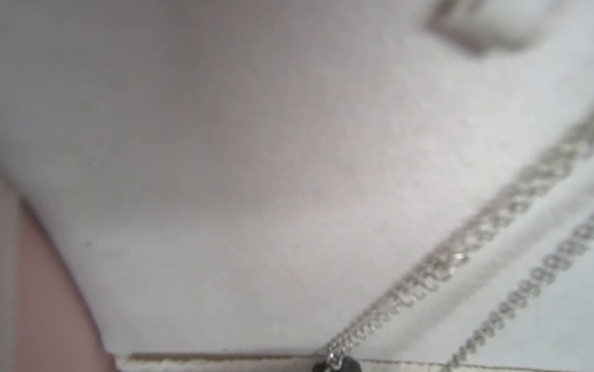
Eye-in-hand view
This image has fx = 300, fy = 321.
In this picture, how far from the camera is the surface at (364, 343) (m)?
~0.089 meters
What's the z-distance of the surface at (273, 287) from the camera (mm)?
~73 millimeters
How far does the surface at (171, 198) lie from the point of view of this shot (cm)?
~5.8 centimeters
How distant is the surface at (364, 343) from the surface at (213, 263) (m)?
~0.053 meters
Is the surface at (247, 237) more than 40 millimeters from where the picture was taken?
yes
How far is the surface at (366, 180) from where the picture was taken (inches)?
~2.2 inches
